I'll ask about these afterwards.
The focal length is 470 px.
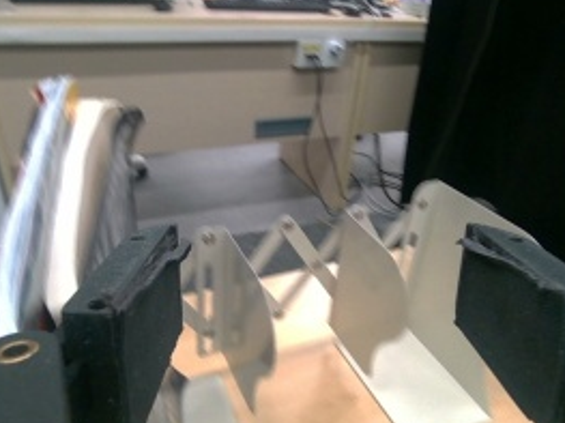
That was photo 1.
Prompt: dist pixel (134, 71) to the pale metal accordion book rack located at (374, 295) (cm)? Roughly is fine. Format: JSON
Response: {"estimate_cm": 121}

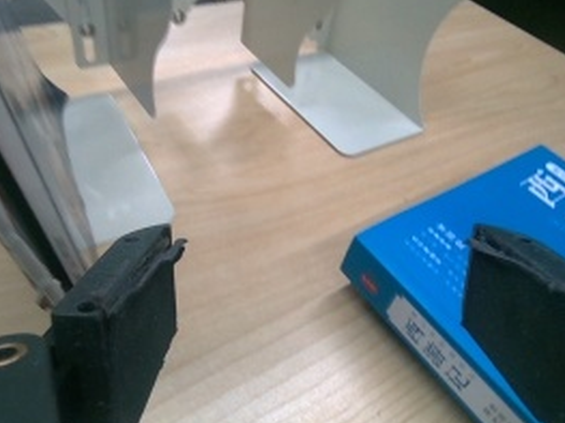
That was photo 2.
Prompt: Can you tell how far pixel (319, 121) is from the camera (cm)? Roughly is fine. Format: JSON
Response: {"estimate_cm": 37}

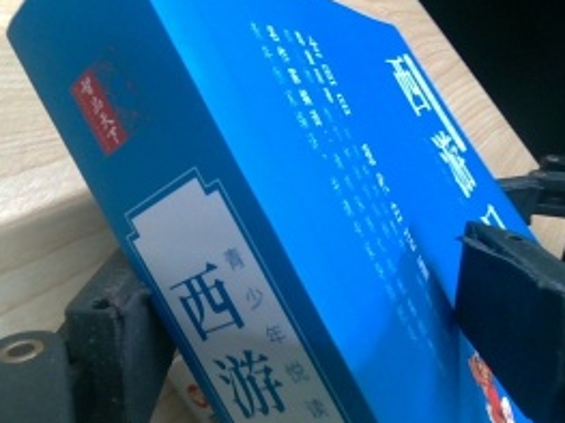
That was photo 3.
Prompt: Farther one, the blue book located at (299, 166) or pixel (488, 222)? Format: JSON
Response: {"estimate": "pixel (488, 222)"}

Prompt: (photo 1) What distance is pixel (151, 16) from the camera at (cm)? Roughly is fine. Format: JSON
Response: {"estimate_cm": 135}

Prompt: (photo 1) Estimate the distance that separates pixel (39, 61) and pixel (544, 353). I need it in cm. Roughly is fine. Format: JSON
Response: {"estimate_cm": 145}

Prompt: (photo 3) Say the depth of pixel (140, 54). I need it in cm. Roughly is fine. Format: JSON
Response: {"estimate_cm": 6}

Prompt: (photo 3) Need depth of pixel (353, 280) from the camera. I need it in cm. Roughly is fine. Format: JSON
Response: {"estimate_cm": 7}

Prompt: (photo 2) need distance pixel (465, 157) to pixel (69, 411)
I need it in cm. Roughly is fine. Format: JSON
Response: {"estimate_cm": 36}

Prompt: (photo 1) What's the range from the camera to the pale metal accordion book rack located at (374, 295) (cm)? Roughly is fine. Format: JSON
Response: {"estimate_cm": 39}

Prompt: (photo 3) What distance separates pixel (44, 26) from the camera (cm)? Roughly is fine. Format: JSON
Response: {"estimate_cm": 7}

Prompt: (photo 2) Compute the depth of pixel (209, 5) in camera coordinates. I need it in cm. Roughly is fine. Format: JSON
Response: {"estimate_cm": 48}

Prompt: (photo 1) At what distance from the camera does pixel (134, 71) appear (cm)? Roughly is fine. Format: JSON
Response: {"estimate_cm": 137}

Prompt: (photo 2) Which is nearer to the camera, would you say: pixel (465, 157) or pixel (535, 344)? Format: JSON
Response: {"estimate": "pixel (535, 344)"}

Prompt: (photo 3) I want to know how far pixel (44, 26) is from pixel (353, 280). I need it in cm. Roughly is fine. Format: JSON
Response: {"estimate_cm": 6}

